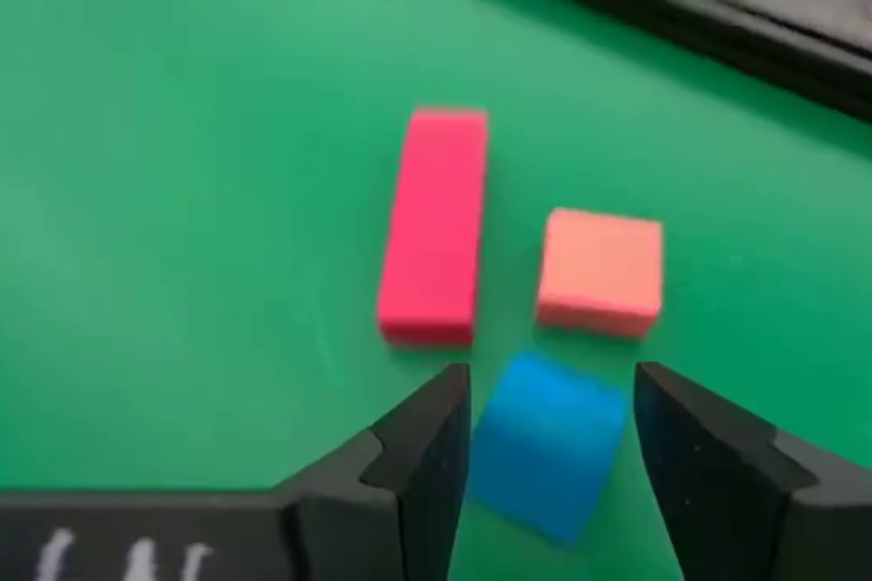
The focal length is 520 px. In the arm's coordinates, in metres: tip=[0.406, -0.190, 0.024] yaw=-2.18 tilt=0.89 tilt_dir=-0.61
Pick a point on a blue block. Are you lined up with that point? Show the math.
Blue block: at (541, 439)
Where the gripper would land if it went straight down: (545, 399)
Gap right in the image ≈ -0.001 m
Gap up in the image ≈ -0.009 m
Image right, in the arm's axes = (cos(yaw), sin(yaw)) = (cos(-2.18), sin(-2.18)) = (-0.572, -0.820)
Image up, in the arm's axes = (-sin(yaw), cos(yaw)) = (0.820, -0.572)
Move = gap right × image right + gap up × image up = -0.001 × (-0.572, -0.820) + (-0.009) × (0.820, -0.572) = (-0.007, 0.006) m
Target = tip + move = (0.406, -0.190) + (-0.007, 0.006) = (0.399, -0.184) m
Length of the move = √((-0.007)² + 0.006²) = 0.009 m
Lined up (within 0.02 m)? 0.009 < 0.02, so yes
